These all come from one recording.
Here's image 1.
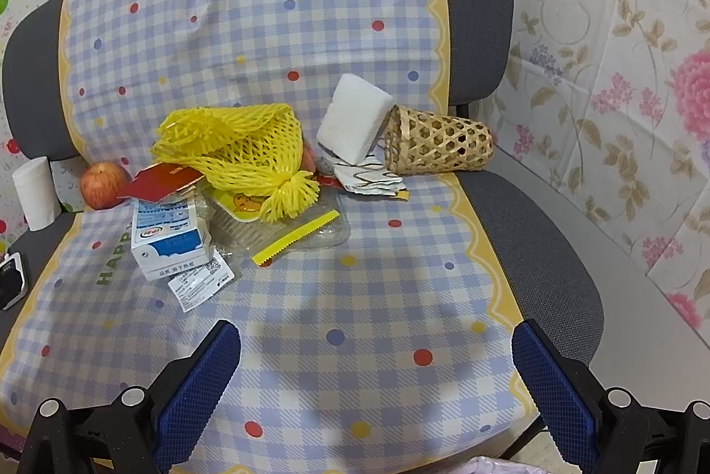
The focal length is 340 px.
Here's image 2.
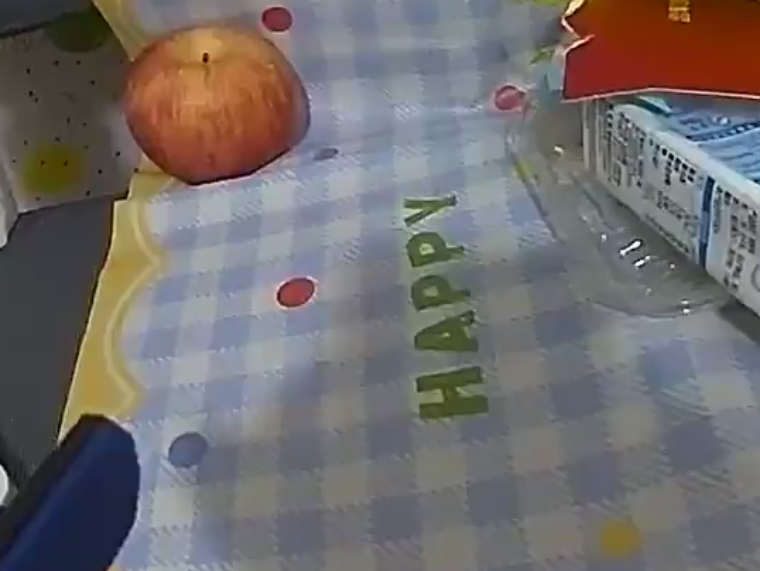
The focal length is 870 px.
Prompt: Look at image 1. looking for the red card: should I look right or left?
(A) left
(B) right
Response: (A)

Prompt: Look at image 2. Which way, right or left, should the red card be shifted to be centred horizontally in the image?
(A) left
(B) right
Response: (A)

